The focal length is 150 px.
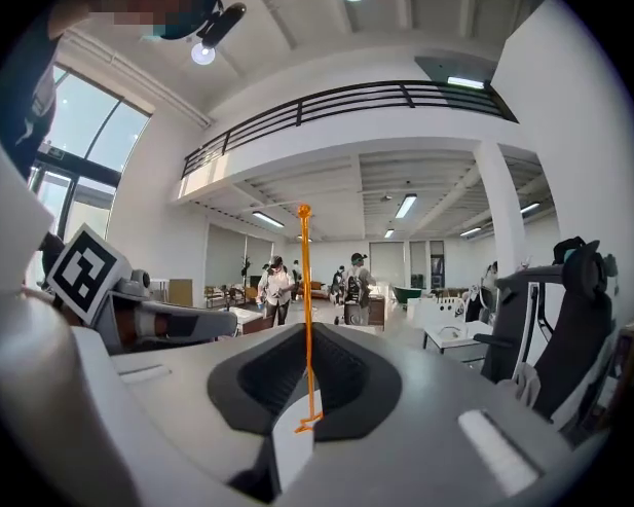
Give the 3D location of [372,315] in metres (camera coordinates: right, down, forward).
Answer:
(1.276, 1.418, 3.355)

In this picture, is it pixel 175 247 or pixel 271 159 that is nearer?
pixel 271 159

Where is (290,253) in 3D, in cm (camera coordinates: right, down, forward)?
(-98.0, 0.2, 564.4)

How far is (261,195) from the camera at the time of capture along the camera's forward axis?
9.607ft

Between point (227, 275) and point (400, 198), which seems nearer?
point (400, 198)

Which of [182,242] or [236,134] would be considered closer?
[236,134]

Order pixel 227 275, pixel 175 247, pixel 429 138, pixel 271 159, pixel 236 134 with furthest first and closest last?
pixel 227 275
pixel 175 247
pixel 236 134
pixel 271 159
pixel 429 138

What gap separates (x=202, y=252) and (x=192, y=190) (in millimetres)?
1990

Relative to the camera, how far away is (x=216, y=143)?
2354 mm

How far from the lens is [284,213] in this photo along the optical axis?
13.083 feet

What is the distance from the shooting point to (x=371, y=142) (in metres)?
1.310

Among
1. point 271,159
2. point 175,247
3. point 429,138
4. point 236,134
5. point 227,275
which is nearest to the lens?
point 429,138

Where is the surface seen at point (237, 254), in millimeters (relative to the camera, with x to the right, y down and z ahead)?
(-2629, 43, 4827)

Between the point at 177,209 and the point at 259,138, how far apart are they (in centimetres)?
268.3

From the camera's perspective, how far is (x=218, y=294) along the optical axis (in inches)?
160.68

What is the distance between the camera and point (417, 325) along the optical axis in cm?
319.2

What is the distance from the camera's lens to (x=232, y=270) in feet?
15.221

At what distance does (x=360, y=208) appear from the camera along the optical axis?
126.50 inches

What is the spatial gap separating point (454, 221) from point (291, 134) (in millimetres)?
5151

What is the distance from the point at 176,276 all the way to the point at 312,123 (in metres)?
4.150

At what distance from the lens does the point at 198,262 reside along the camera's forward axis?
3.507 metres

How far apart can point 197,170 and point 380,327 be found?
4.963m

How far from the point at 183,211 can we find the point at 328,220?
393.3 centimetres
